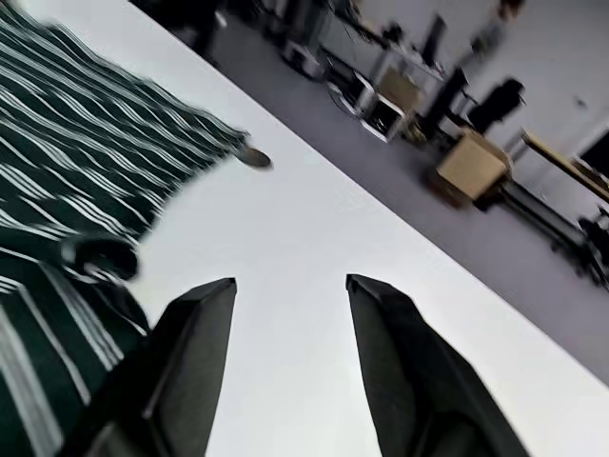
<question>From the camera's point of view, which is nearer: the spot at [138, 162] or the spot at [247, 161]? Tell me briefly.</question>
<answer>Going with the spot at [138, 162].</answer>
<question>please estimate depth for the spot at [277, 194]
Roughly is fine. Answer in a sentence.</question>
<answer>It's about 13 inches away.</answer>
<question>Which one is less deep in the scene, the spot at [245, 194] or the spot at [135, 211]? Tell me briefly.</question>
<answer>Going with the spot at [135, 211].</answer>
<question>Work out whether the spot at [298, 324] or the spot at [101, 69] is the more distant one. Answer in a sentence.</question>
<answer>That's the spot at [101, 69].</answer>
